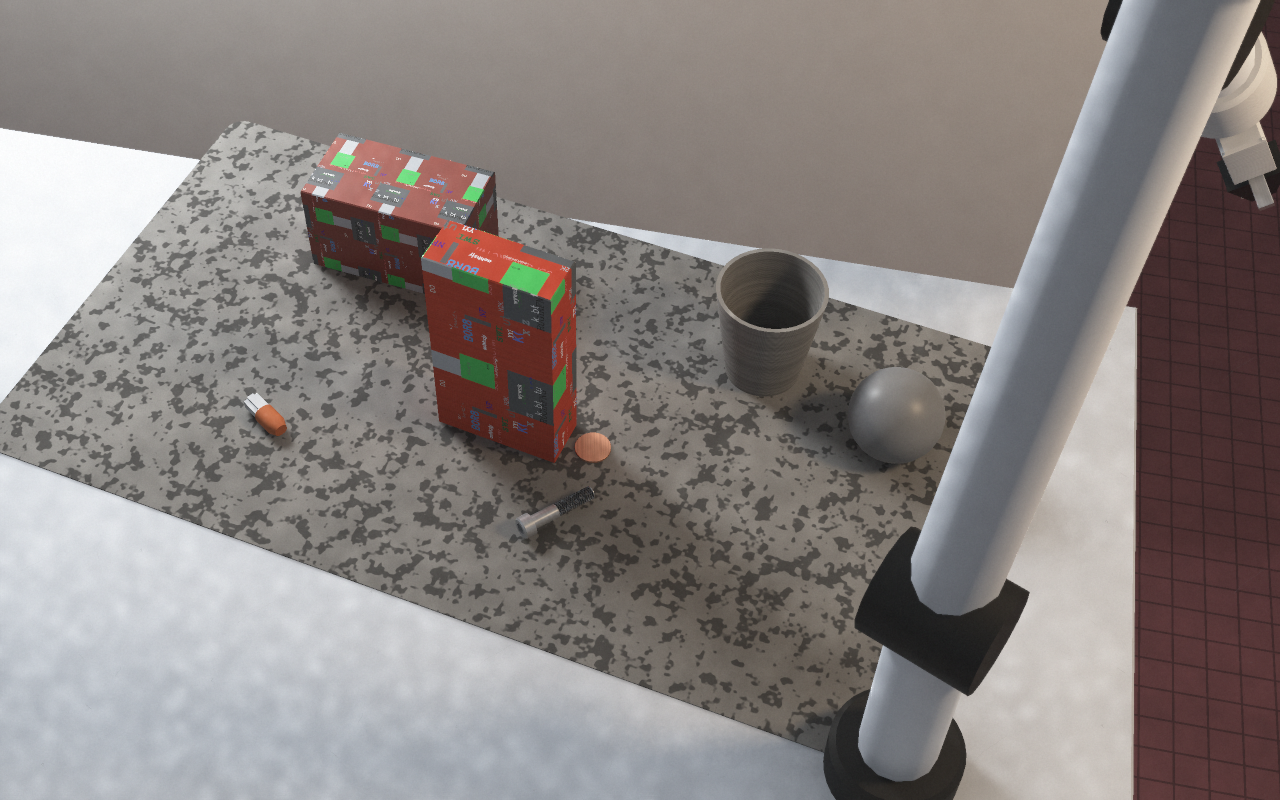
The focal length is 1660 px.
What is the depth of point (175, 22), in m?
1.681
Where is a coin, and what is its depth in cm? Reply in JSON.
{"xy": [592, 447], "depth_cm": 115.9}
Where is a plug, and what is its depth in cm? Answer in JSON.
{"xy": [265, 415], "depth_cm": 115.5}
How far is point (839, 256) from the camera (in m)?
1.756
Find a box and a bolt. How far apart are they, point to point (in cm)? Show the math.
Box: at (502, 339), depth ≈ 106.9 cm
Bolt: at (552, 512), depth ≈ 111.2 cm
Offset in the image plane ≈ 11.8 cm
Depth offset = 111.2 - 106.9 = 4.3 cm
Straight-line distance = sqrt(offset in the image plane^2 + depth offset^2) = sqrt(11.8^2 + 4.3^2) = 12.6 cm
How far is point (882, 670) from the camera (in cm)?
90.8
